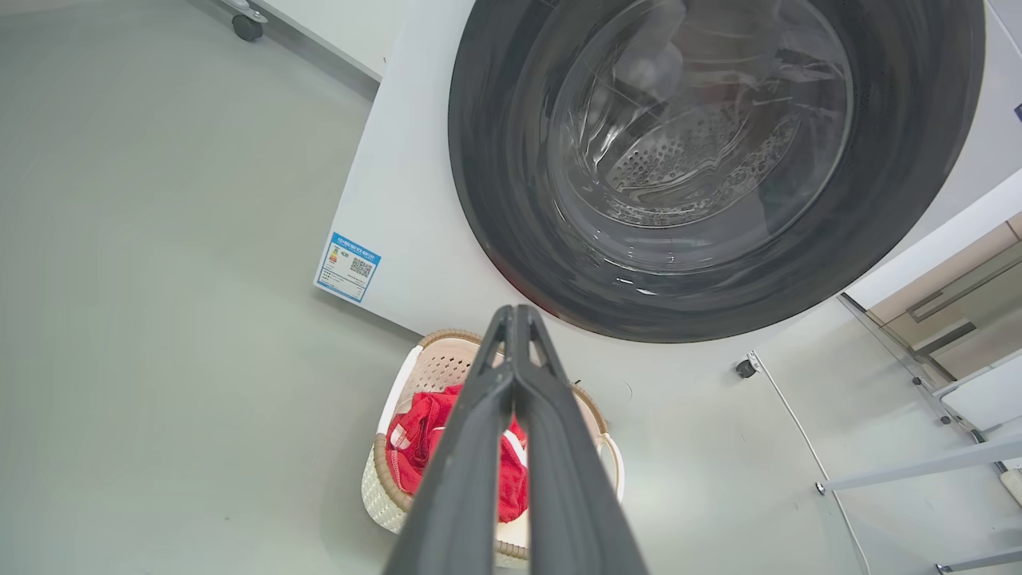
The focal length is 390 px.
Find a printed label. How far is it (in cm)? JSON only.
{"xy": [346, 272], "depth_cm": 58.6}
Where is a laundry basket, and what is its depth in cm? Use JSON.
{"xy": [437, 362], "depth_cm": 54.2}
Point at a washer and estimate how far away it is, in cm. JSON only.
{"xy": [651, 166], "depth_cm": 46.4}
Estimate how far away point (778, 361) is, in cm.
158.5
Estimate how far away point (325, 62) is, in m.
1.091
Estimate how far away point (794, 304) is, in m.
0.481
